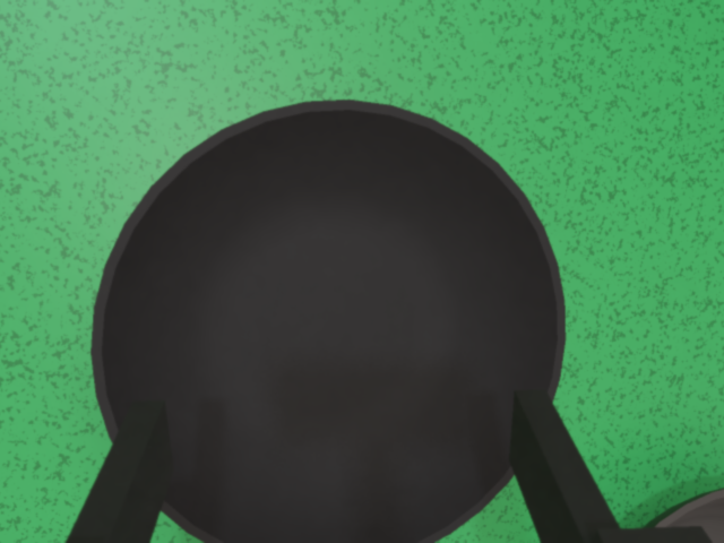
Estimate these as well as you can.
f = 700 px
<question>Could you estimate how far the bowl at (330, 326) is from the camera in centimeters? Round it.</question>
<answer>approximately 24 centimetres</answer>
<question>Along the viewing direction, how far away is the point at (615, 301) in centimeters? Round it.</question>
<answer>approximately 27 centimetres</answer>
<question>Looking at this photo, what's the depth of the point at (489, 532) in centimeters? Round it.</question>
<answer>approximately 27 centimetres</answer>
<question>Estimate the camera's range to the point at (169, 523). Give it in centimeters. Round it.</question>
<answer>approximately 24 centimetres</answer>
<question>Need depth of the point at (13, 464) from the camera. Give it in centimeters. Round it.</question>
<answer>approximately 23 centimetres</answer>
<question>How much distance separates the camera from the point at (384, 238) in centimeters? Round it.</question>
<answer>approximately 24 centimetres</answer>
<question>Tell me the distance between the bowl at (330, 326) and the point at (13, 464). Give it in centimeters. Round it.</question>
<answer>approximately 11 centimetres</answer>
